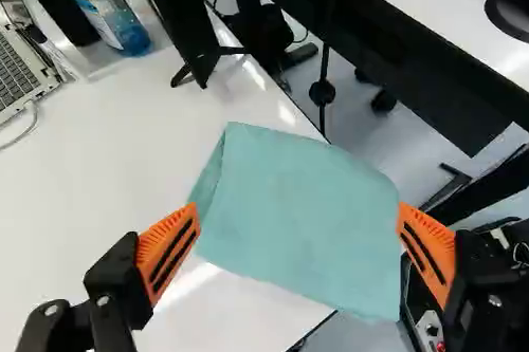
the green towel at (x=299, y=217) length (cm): 27.4
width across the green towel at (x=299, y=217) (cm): 18.8
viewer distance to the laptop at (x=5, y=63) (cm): 47.2
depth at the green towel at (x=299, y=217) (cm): 31.6
